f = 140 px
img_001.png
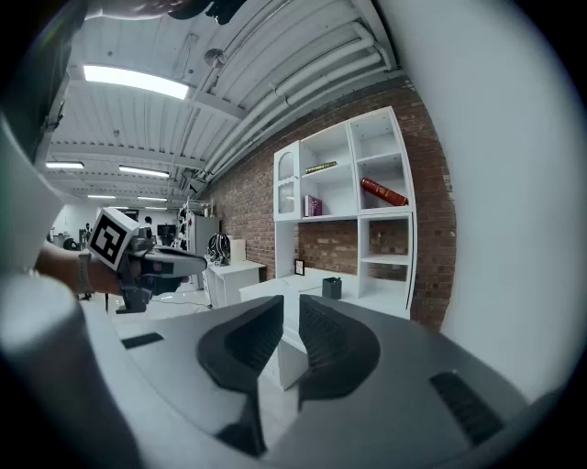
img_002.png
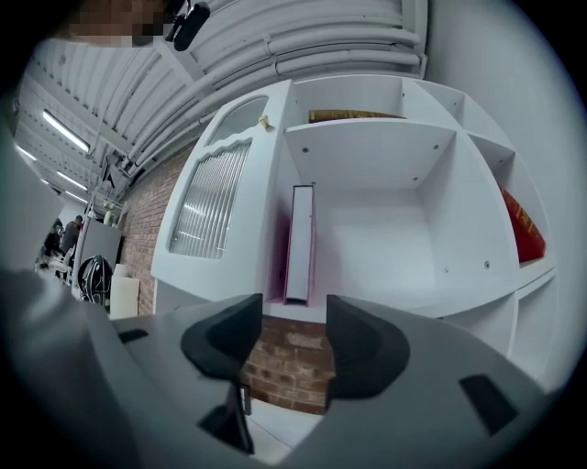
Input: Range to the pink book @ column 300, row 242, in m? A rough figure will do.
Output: Approximately 0.2 m.
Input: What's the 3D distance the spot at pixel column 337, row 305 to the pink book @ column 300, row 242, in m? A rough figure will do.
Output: ~0.1 m
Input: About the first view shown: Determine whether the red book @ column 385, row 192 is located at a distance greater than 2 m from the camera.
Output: no
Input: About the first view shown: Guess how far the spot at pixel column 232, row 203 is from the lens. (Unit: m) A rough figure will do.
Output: I'd say 2.5 m.
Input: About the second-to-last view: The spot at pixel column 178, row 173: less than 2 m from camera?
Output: no
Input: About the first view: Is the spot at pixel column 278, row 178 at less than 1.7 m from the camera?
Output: yes
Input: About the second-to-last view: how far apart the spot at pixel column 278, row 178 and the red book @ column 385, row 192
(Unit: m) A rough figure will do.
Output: Roughly 0.8 m in a straight line.
